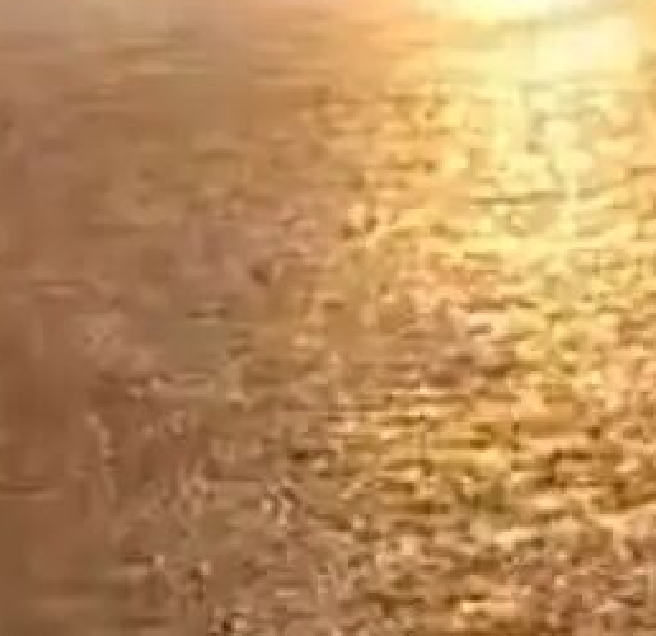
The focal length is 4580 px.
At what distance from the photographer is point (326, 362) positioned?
10182mm

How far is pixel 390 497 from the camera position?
27.7 feet

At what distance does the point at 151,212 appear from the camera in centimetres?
1352

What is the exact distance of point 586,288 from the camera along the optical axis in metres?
11.2

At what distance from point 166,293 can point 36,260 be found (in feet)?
3.12

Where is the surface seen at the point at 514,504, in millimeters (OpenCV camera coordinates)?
(339, 338, 8306)

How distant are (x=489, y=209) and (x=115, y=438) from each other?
12.9 ft

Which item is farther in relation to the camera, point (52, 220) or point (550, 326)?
point (52, 220)

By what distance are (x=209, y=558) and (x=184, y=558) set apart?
46mm

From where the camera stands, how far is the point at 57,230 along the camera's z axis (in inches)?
518

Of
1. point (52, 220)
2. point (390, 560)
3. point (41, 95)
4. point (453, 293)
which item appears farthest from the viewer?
point (41, 95)

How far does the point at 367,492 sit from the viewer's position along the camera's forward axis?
27.9ft

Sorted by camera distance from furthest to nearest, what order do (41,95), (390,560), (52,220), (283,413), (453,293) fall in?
(41,95) > (52,220) > (453,293) > (283,413) > (390,560)

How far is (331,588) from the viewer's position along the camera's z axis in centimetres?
766

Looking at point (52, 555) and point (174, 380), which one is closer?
point (52, 555)

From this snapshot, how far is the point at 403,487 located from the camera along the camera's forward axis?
855 centimetres

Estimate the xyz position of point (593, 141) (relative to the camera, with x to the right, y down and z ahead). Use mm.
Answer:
(873, -580, 15022)

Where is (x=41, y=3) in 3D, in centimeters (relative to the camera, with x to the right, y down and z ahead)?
(-152, -166, 2428)

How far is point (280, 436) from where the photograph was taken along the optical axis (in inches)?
363

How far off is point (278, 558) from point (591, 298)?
3218mm

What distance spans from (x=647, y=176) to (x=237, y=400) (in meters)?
4.37

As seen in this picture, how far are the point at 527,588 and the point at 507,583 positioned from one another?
60mm

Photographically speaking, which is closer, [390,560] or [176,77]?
[390,560]
